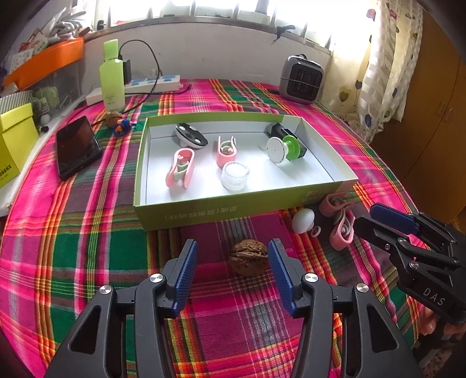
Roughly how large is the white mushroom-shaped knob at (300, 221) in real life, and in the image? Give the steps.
True size ≈ 2.1 cm
Endpoints: (291, 221), (314, 221)
Apparent size = 314 - 291 = 23 px
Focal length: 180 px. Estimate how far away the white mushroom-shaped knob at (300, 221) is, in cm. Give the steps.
Depth = focal length · true size / apparent size = 180 · 2.1 / 23 = 16.4 cm
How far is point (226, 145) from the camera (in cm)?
21.4
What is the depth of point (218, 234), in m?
0.154
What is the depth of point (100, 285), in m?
0.104
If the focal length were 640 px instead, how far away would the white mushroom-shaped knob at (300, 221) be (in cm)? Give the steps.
Depth = focal length · true size / apparent size = 640 · 2.1 / 23 = 58.4 cm
